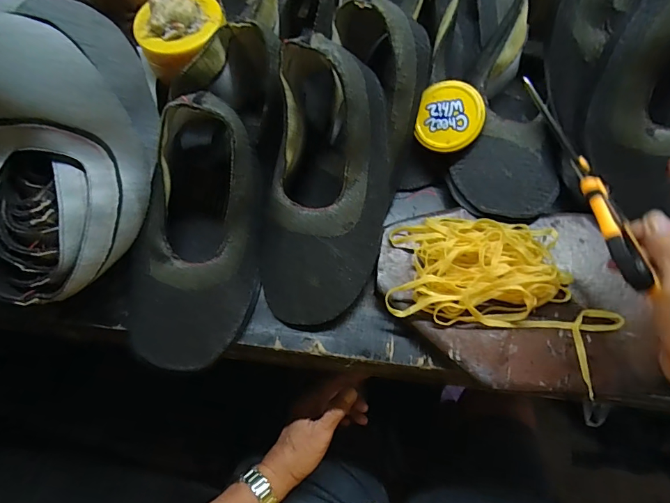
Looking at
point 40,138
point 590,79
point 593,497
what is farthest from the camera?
point 593,497

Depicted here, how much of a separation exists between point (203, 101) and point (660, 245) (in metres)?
0.349

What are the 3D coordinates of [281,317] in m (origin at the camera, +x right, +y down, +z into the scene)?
(-0.051, 0.062, 0.387)

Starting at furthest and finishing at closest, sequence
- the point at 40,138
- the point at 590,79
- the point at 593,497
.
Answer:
1. the point at 593,497
2. the point at 590,79
3. the point at 40,138

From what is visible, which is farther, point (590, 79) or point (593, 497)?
point (593, 497)

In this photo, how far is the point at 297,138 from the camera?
0.386 metres

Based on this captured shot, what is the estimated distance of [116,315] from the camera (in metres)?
0.393

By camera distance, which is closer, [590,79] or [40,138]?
[40,138]

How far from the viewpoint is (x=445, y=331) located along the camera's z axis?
36.4cm

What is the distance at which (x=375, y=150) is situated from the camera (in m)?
0.371

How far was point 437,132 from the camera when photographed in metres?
0.419

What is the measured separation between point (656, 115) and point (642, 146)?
30 mm

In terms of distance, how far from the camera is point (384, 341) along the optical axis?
380mm

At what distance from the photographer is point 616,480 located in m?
0.936

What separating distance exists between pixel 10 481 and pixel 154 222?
0.412 meters

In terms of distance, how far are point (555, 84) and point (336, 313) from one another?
31.9 centimetres

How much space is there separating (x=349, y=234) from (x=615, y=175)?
259 mm

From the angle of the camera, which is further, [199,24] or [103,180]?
[199,24]

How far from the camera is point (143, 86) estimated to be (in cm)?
37.6

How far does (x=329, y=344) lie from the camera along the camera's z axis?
0.380 metres

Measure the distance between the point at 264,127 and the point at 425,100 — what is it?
16.8 centimetres

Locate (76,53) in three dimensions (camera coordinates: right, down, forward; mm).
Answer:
(-205, -157, 324)

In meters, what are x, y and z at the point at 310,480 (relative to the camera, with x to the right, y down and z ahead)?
(-0.026, 0.249, 0.444)
